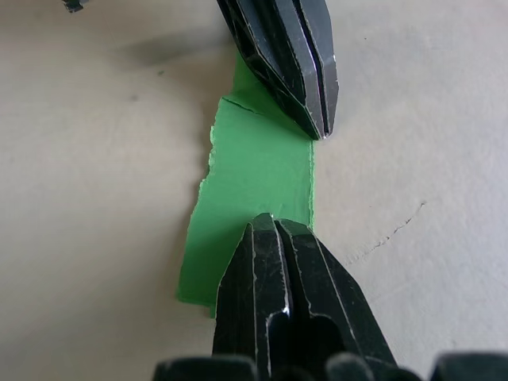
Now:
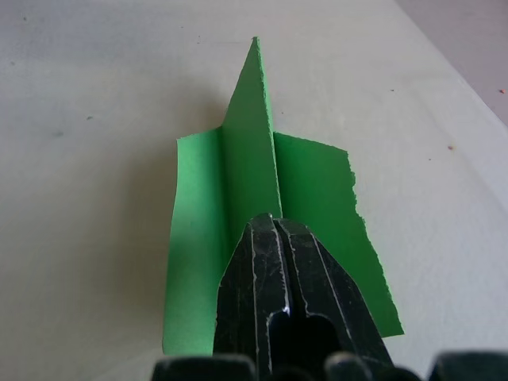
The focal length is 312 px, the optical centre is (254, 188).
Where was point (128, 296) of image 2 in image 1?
hidden
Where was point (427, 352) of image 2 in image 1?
out of view
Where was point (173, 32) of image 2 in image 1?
out of view
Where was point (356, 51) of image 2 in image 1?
out of view
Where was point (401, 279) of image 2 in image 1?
out of view
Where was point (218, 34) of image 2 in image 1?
out of view
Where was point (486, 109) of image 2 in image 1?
out of view
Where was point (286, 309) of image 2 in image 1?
on the gripper
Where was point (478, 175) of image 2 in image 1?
out of view
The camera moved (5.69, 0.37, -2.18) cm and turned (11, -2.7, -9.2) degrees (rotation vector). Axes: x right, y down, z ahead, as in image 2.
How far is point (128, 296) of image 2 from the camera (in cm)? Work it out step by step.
Match in image 1: hidden, so can't triangulate
Depth ≈ 11.5 cm
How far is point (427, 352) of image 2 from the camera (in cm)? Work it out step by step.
Match in image 1: out of view, so can't triangulate
Depth ≈ 12.4 cm
